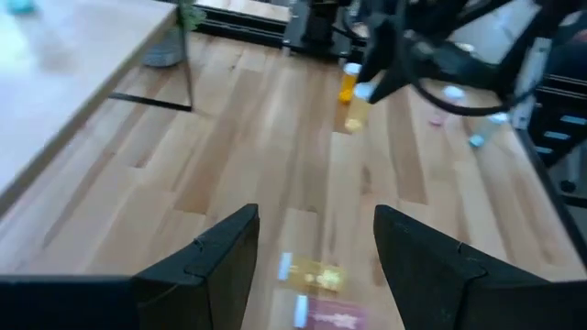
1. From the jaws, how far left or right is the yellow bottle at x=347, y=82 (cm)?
7.0 right
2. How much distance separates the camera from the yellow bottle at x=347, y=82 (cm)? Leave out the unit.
46.6
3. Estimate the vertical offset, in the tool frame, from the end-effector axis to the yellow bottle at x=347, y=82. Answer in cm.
2.1 up
